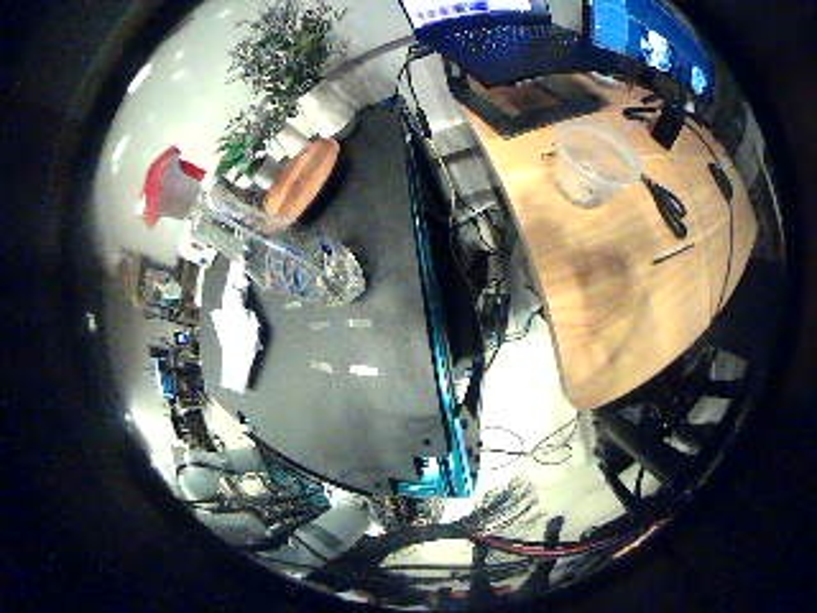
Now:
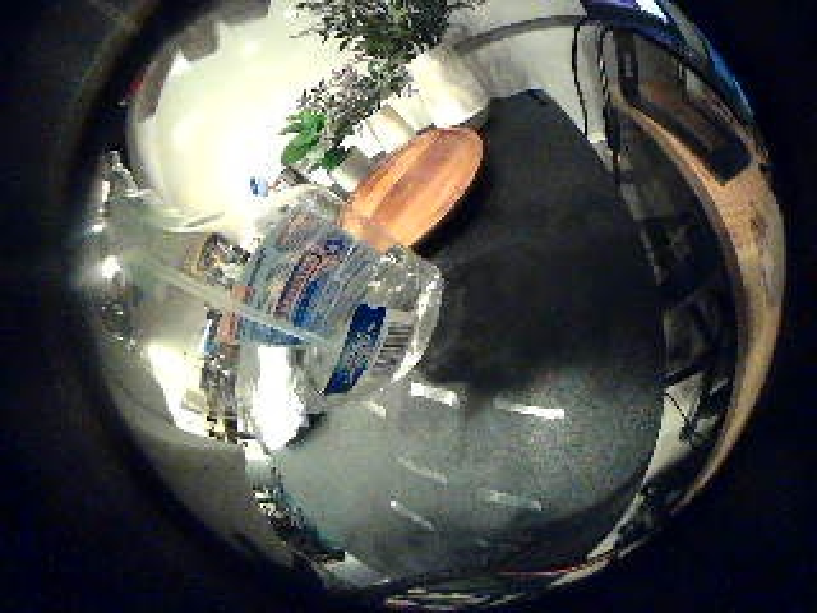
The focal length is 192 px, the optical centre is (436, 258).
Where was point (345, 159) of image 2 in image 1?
[261, 166]
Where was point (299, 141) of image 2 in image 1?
[228, 157]
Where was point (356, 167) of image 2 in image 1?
[269, 169]
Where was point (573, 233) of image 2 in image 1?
[376, 190]
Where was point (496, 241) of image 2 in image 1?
[344, 202]
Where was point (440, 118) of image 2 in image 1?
[321, 131]
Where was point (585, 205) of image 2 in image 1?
[386, 175]
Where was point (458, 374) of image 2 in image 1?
hidden
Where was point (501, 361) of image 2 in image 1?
hidden
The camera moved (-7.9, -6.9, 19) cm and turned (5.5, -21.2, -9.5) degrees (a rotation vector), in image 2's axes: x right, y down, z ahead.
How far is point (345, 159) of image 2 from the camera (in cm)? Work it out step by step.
Match in image 1: (261, 166)
Lens distortion: too large to triangulate
Depth by eye ≈ 34.2 cm
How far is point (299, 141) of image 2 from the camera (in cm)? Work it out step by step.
Match in image 1: (228, 157)
Lens distortion: too large to triangulate
Depth by eye ≈ 28.4 cm
